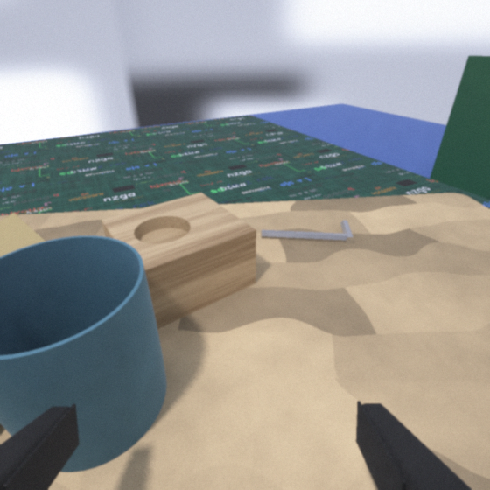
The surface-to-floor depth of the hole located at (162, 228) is 0.4 in.
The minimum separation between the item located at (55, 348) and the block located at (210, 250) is 0.4 in.
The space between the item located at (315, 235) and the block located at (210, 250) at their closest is 1.6 in.
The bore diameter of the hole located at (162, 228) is 1.4 in.
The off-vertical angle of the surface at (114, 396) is 1 degree.
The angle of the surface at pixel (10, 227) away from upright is 36 degrees.
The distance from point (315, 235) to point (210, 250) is 4.6 in.
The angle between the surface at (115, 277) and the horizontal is 90 degrees.
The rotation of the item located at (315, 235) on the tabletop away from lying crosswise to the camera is 6 degrees.
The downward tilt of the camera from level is 33 degrees.
